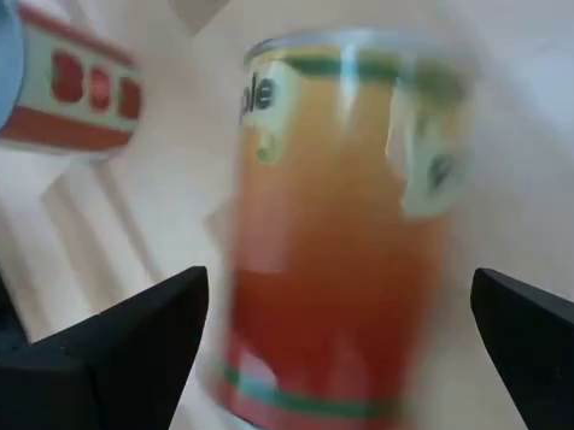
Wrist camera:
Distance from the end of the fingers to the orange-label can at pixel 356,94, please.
53 millimeters.
